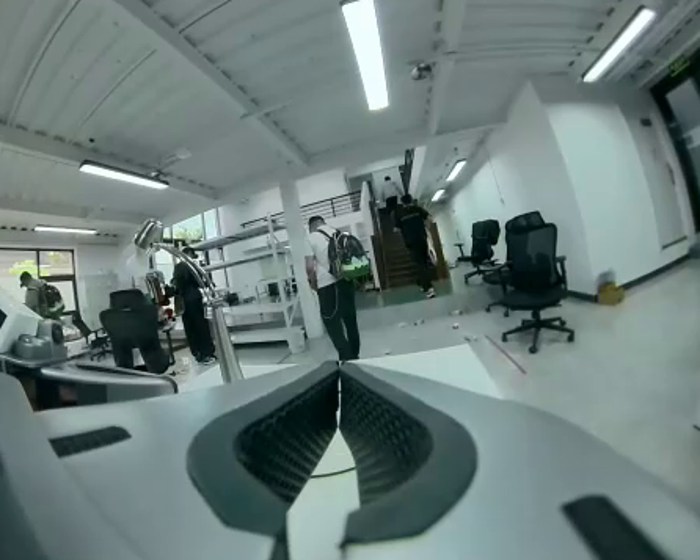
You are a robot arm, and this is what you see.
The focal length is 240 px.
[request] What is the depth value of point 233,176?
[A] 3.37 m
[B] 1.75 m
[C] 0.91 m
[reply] [A] 3.37 m
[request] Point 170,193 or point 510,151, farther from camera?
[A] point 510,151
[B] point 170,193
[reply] [B] point 170,193
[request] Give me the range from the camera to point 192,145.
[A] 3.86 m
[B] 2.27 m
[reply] [B] 2.27 m
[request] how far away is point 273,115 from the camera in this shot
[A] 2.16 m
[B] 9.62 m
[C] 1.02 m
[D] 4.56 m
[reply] [A] 2.16 m
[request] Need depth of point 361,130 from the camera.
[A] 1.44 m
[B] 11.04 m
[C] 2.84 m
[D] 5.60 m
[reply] [C] 2.84 m
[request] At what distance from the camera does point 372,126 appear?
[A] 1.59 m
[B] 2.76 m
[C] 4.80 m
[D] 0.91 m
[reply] [B] 2.76 m
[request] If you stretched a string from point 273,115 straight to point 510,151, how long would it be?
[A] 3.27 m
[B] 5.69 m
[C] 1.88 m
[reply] [A] 3.27 m
